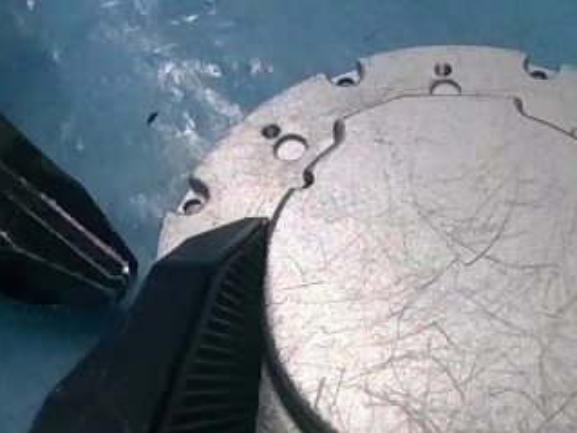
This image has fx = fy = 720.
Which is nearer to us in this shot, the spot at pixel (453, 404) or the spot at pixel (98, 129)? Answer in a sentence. The spot at pixel (453, 404) is closer to the camera.
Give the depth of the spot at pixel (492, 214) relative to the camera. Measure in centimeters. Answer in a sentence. I'd say 10 cm.
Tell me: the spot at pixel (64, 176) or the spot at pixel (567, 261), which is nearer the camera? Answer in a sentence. The spot at pixel (567, 261) is in front.
